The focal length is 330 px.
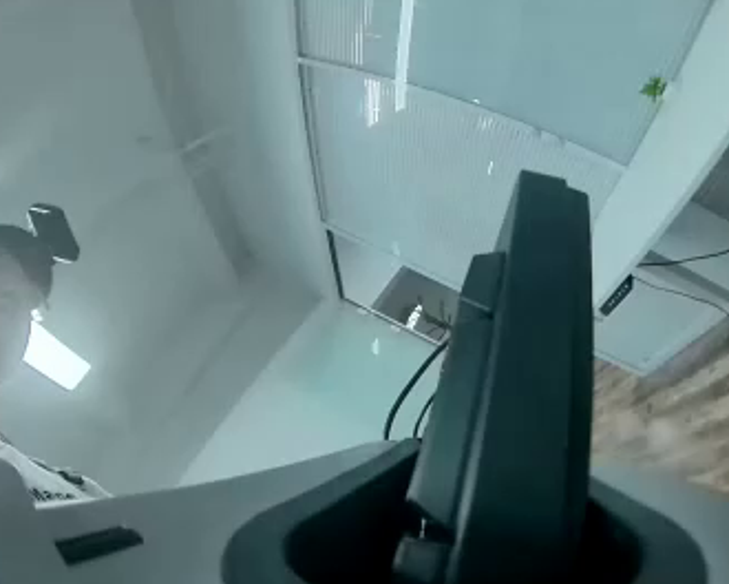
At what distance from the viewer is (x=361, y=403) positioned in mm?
2600

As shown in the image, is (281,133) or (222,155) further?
(222,155)

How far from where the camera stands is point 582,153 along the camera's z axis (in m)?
1.005

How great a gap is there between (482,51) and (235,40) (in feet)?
4.746

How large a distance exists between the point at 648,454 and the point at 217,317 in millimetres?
3532

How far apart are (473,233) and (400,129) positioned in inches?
24.89

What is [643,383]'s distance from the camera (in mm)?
1529

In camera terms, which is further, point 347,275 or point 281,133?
point 347,275

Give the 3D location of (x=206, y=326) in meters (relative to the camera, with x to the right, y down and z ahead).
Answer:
(-1.500, 0.318, 3.182)

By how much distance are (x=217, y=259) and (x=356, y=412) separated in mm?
1855

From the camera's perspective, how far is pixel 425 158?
1.500 m

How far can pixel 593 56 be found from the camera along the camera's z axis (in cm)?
77.6

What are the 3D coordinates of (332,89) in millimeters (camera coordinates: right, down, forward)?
(-199, -990, 1539)

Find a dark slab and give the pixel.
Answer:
(506, 388)

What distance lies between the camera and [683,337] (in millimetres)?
1203

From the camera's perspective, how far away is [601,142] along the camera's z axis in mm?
940

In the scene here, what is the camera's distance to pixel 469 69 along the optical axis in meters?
1.082

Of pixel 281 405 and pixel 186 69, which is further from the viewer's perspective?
pixel 281 405
